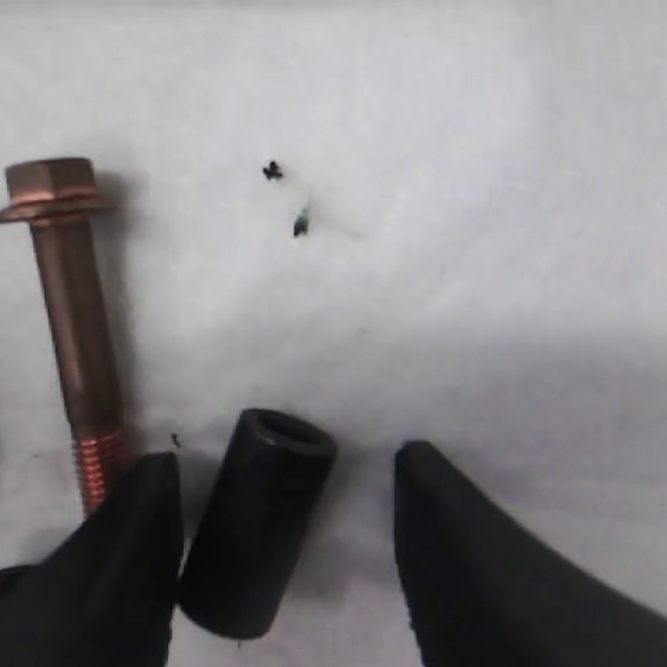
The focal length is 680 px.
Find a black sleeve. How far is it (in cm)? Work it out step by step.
Location: (253, 535)
Edges: (214, 632), (295, 417)
Apparent span = √((295 − 214)² + (632 − 417)²) = 230 px
Real span ≈ 3.8 cm
Distance = focal length × real span / apparent span = 680 × 3.8 / 230 = 11.2 cm
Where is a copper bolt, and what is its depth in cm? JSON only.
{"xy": [74, 334], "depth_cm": 11.9}
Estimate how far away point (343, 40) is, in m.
0.121
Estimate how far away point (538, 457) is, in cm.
12.1
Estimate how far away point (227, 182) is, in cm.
12.5
